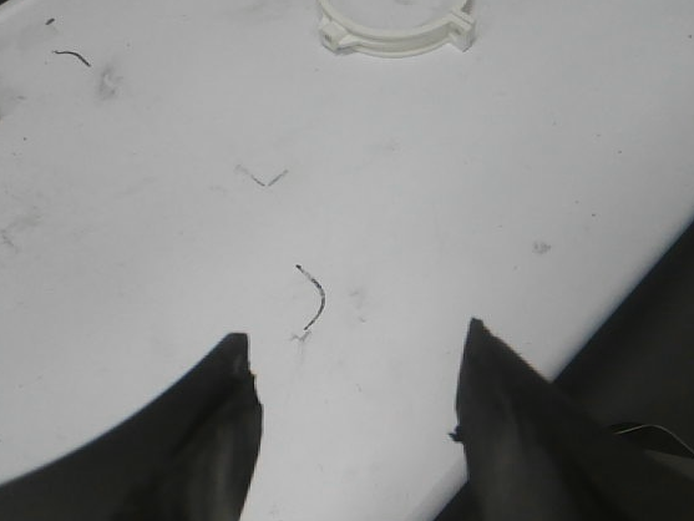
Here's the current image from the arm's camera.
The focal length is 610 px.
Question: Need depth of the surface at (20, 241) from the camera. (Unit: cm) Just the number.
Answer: 39.5

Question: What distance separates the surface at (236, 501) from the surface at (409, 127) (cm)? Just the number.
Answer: 34.4

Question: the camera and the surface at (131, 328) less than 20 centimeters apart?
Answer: No.

